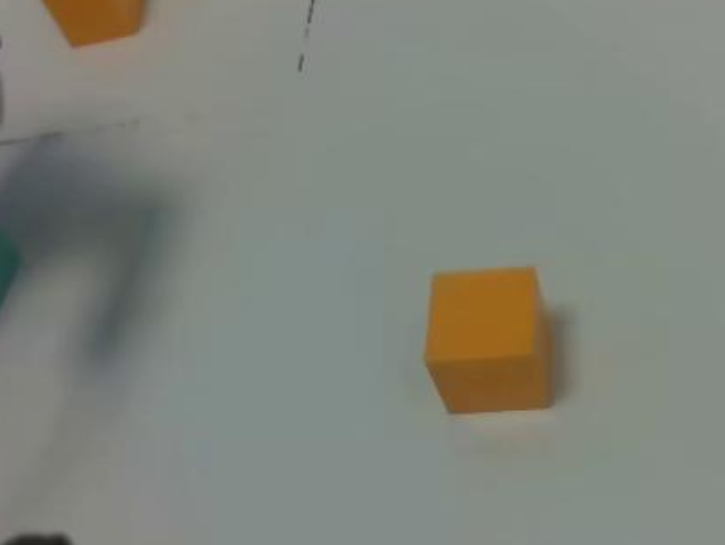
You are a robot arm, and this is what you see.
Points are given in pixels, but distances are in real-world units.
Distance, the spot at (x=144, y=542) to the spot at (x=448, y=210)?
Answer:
roughly 18.9 centimeters
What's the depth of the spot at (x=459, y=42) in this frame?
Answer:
roughly 55.2 centimeters
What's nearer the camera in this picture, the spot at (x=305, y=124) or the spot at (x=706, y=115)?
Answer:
the spot at (x=706, y=115)
